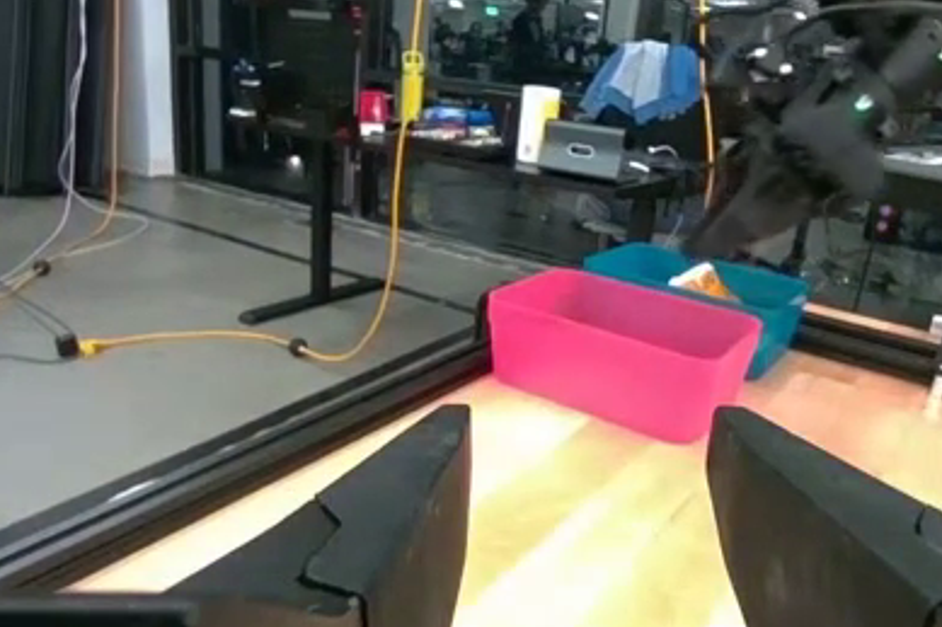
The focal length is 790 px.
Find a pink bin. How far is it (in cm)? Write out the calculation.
Location: (630, 352)
Edges: (489, 320), (739, 386)
Apparent size = sqrt((739 - 489)**2 + (386 - 320)**2) = 259 px
Real size ~ 19.0 cm
Depth = focal length * real size / apparent size = 790 * 19.0 / 259 = 58.0 cm
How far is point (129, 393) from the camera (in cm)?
214.6
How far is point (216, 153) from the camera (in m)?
4.190
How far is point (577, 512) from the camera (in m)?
0.452
